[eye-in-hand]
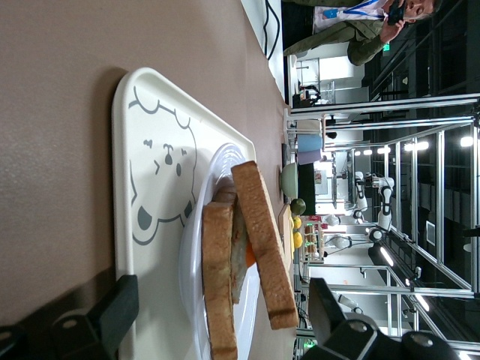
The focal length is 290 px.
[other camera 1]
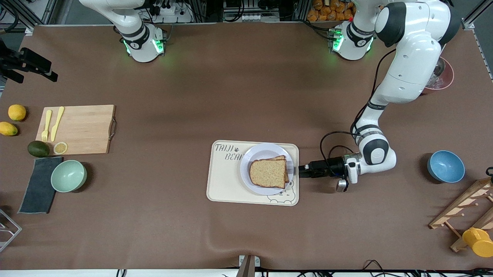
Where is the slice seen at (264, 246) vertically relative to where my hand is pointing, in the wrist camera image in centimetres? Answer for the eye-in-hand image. 1.5 up
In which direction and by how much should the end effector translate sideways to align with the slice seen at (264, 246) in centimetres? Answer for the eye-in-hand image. 2.6 to the right
